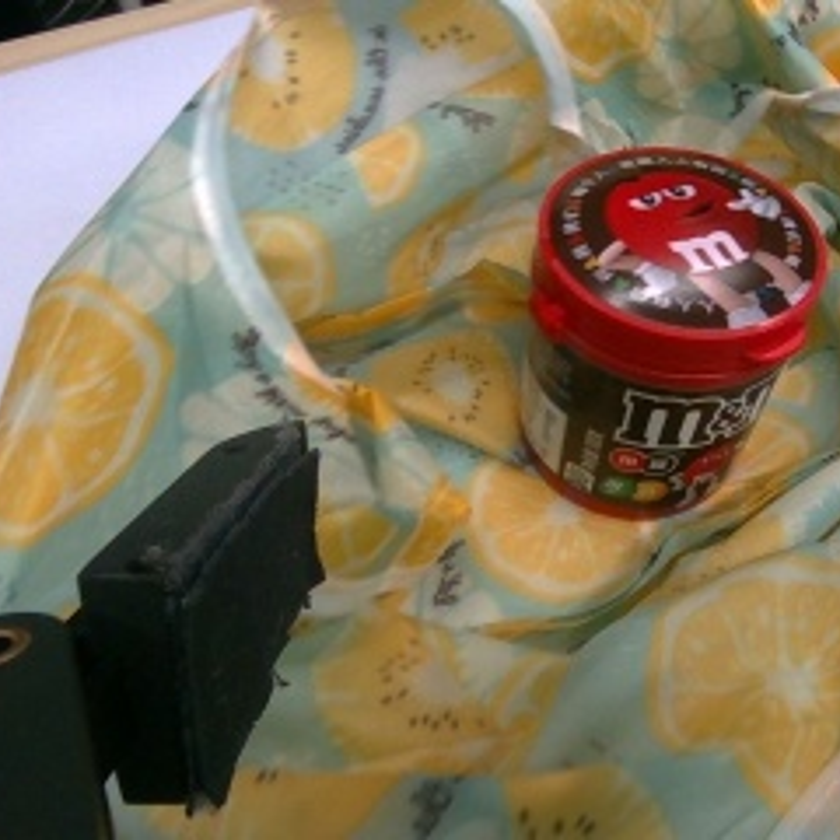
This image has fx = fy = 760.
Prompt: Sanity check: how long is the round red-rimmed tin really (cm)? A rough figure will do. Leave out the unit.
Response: 9

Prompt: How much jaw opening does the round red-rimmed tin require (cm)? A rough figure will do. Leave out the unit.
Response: 5

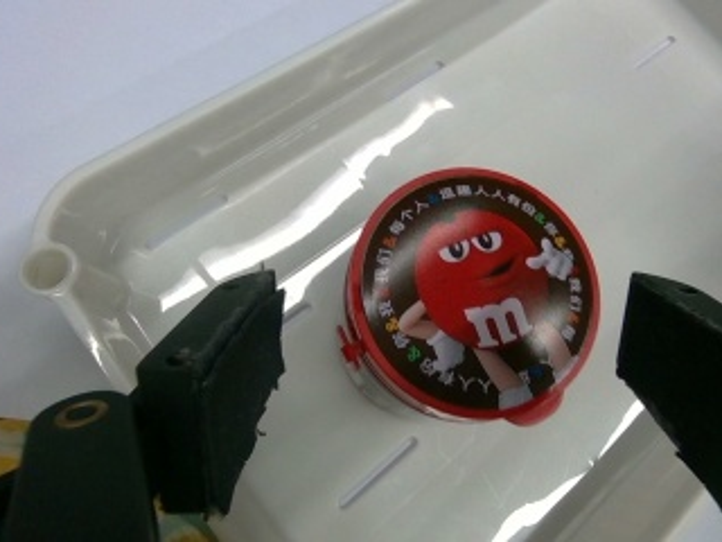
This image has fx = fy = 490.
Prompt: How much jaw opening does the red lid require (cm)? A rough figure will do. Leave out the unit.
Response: 6

